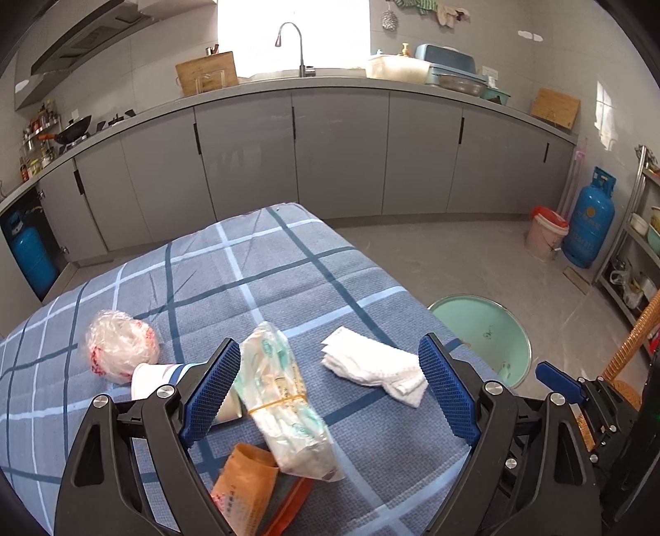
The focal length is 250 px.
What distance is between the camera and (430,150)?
1.086 meters

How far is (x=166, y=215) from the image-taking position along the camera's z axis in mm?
1106

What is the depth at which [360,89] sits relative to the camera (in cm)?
87.5

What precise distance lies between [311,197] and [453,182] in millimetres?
779

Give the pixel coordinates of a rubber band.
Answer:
[269, 404]

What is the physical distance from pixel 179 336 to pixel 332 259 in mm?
228

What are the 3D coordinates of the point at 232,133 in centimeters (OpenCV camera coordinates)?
(-40.5, -58.6, 92.8)

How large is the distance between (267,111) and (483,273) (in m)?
1.218

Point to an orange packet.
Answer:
(248, 490)

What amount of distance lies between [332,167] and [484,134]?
0.860m

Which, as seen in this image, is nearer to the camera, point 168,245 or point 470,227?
point 168,245

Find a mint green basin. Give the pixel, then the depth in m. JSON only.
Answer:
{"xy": [487, 333], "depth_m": 0.444}

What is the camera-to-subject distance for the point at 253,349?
207 millimetres

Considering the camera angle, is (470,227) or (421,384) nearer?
(421,384)

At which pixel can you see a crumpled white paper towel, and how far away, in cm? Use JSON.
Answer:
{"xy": [375, 366], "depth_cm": 21.4}

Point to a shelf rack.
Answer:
[642, 240]

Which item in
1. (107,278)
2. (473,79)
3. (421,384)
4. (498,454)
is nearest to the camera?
(498,454)

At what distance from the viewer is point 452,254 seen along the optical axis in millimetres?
1169

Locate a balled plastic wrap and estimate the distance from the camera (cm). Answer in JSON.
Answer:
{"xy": [119, 343], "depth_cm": 18.2}

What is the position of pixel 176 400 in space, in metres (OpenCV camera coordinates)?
(-0.051, 0.044, 0.067)

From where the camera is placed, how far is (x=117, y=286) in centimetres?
31.4

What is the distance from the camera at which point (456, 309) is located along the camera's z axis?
1.478 feet

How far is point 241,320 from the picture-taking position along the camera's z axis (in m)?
0.278
